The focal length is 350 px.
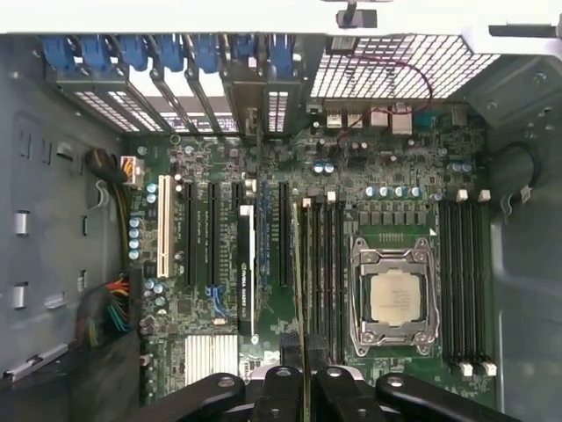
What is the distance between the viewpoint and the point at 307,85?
0.253 m

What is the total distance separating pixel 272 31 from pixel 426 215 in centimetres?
21.9

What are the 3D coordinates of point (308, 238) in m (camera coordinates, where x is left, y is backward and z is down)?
(-0.025, -0.305, 0.020)

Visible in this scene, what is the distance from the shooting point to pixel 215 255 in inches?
11.89

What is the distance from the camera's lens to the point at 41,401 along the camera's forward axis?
0.172 metres

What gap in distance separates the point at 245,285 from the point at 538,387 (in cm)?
23.4

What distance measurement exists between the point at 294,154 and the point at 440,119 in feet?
0.438

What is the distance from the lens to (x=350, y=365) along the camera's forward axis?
30.3 cm

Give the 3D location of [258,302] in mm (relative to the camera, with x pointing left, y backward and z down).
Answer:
(15, -241, 60)

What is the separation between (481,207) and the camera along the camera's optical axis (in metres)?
0.309

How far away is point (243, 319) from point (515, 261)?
0.229m

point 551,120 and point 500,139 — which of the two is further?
point 500,139

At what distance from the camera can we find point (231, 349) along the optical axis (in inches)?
11.47

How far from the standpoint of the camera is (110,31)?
0.158 metres

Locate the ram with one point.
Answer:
(299, 281)

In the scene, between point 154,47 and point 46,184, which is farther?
point 46,184

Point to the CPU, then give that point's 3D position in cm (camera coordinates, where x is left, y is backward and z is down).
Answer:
(392,294), at (-9.8, -29.9, 6.8)

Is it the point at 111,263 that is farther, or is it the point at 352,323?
the point at 352,323

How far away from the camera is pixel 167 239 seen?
0.946ft
